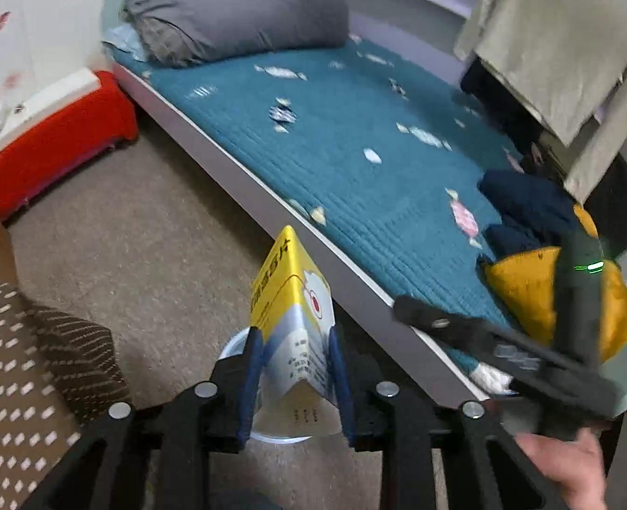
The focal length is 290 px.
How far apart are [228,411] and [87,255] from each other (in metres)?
1.064

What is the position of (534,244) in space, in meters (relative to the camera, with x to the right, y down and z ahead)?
(0.493, -0.027, 0.501)

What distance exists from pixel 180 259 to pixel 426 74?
4.472 feet

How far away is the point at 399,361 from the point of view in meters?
0.542

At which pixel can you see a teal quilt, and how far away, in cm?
[361,137], 67.2 cm

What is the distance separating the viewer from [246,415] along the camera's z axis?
0.068 metres

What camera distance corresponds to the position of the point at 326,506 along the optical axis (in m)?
0.581

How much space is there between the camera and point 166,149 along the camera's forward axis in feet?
3.659

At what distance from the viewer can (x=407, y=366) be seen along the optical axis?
53.2cm

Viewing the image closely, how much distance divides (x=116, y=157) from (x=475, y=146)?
1.465 meters

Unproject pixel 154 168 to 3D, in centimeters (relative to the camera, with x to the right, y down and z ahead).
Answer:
(-66.5, -37.0, 104.4)

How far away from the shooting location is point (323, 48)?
103.0cm

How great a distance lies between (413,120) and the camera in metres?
0.798

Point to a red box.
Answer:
[57,137]

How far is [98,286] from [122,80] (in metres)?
0.888

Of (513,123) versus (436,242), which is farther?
(513,123)

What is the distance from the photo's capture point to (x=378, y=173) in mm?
605

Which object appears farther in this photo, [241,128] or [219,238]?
[219,238]

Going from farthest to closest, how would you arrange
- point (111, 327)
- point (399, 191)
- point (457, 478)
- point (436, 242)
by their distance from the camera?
point (111, 327) > point (399, 191) > point (436, 242) > point (457, 478)

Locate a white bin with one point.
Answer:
[235, 348]

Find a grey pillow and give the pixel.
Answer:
(240,15)
